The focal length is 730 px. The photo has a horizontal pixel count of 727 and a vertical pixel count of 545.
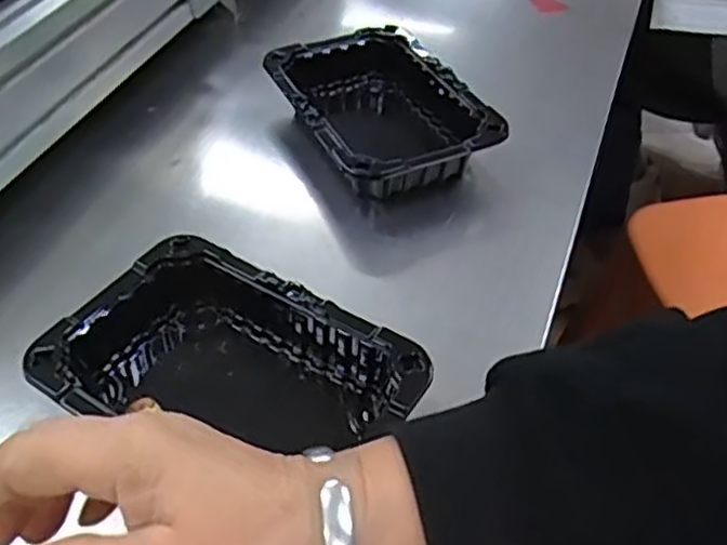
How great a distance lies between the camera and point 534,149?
56.4 centimetres

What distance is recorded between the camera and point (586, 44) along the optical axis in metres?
0.65

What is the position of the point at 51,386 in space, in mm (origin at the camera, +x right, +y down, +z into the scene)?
(-159, 58, 374)

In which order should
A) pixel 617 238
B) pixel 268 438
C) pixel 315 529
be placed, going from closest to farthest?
pixel 315 529 → pixel 268 438 → pixel 617 238

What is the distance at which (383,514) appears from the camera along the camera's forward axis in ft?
0.81

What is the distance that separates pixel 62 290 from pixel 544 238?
1.072ft

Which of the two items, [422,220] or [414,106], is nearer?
[422,220]

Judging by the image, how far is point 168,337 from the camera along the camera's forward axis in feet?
1.42

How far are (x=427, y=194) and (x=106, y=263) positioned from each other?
0.23m

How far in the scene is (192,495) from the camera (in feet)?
0.75

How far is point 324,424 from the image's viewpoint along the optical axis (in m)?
0.40

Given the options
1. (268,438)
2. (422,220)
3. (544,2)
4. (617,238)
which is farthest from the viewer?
(617,238)

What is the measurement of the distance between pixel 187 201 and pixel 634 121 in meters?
0.63

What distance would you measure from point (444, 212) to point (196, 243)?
18.1 centimetres

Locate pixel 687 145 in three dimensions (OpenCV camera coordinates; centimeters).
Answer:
(53.4, -21.0, 121.0)

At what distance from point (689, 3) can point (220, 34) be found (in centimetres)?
52.3

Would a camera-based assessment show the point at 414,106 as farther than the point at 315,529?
Yes

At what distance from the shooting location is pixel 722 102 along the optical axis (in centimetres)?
85.1

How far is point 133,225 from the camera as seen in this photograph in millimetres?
525

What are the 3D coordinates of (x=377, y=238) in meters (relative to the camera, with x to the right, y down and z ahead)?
(0.009, -0.023, 0.498)

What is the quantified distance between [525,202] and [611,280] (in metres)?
0.61

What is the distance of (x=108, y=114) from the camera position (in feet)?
1.99

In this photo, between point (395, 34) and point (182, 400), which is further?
point (395, 34)
